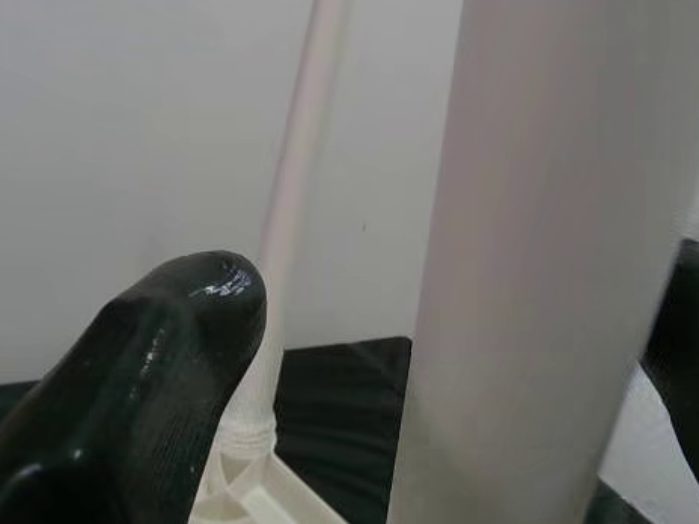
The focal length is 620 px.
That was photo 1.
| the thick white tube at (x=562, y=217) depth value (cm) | 6.7 |
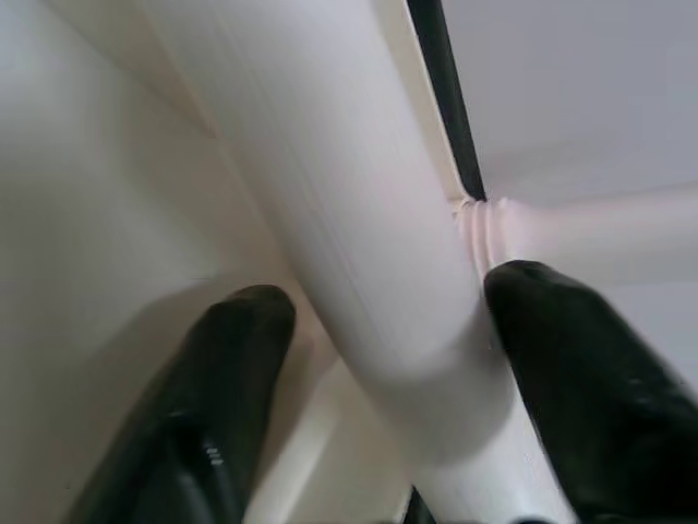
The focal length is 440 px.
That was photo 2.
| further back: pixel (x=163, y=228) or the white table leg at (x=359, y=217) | pixel (x=163, y=228) |
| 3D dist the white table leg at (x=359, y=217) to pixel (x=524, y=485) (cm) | 6.5 |
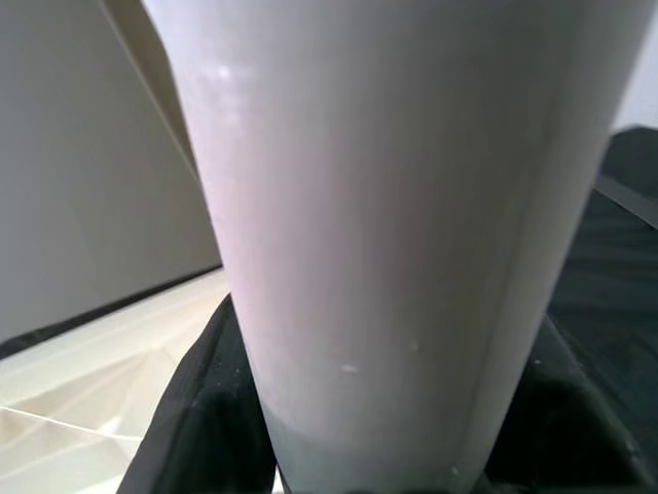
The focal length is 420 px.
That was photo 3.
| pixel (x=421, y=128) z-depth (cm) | 3.9 |
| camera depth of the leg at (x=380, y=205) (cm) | 4.3 |
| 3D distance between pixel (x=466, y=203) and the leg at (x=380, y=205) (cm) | 0.9 |
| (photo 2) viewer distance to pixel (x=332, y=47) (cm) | 6.6 |
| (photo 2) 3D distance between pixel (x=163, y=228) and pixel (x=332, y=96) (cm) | 5.8 |
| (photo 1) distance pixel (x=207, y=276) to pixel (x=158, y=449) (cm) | 2.6 |
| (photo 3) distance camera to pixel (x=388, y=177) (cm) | 4.1 |
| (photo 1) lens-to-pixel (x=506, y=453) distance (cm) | 7.8 |
